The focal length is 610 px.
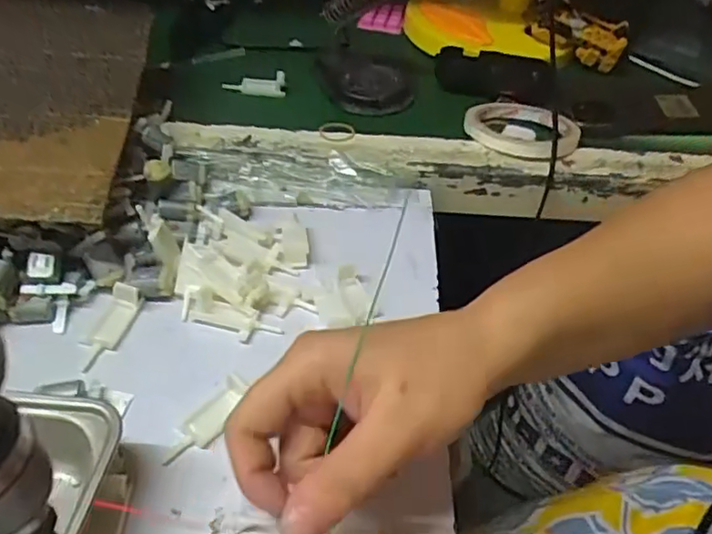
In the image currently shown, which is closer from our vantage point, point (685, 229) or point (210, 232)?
point (685, 229)

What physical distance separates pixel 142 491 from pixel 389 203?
0.27 meters

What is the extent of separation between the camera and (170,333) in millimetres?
386

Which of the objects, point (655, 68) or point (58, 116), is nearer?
point (58, 116)

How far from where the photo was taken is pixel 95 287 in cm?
39.9

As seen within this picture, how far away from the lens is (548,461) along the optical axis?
2.884ft

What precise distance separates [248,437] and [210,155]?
0.999 feet

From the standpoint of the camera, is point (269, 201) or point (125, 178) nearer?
point (125, 178)

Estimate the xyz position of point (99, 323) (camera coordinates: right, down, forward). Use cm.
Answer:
(-16.3, 3.6, 38.7)

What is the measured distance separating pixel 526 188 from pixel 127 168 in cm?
31.3

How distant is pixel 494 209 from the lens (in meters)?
0.52

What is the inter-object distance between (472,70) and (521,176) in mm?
179

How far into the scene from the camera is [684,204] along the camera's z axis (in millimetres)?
331

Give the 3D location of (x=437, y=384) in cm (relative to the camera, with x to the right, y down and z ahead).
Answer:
(3.3, 4.7, 24.5)

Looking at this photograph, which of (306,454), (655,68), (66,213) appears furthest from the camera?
(655,68)

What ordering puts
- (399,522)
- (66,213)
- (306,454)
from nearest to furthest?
(306,454)
(399,522)
(66,213)

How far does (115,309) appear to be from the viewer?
0.39 m

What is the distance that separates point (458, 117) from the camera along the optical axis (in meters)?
0.58

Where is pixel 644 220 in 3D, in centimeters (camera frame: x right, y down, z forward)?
(15.7, -2.5, 33.1)

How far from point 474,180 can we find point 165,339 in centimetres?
27.4

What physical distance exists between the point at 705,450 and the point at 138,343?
65.5 cm

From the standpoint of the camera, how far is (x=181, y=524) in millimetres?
301

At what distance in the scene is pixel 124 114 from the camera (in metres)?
0.44
